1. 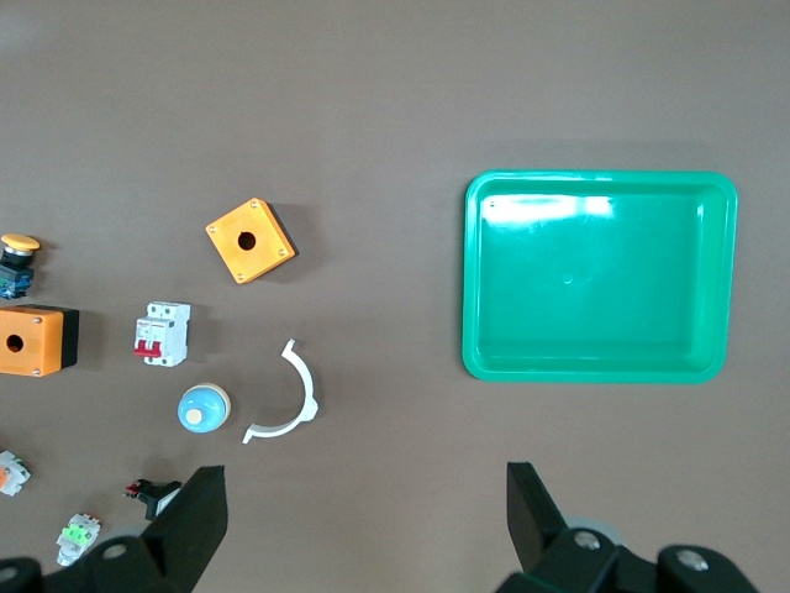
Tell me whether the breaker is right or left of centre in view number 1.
left

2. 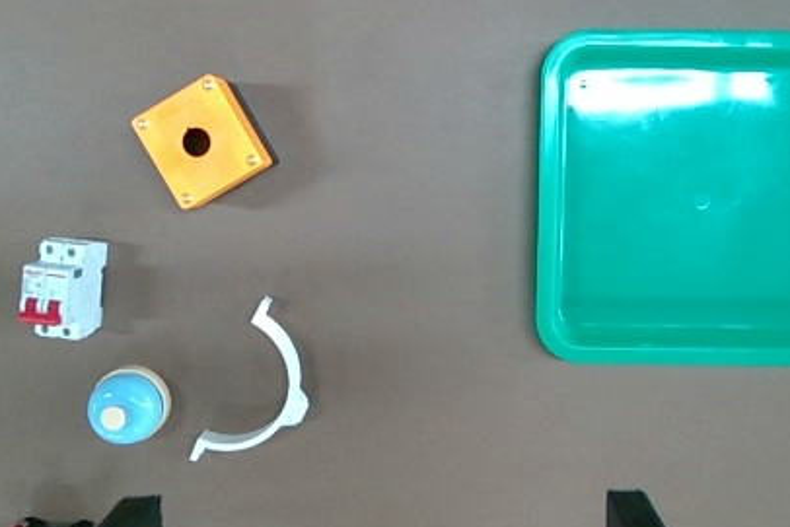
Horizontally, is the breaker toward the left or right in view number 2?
left

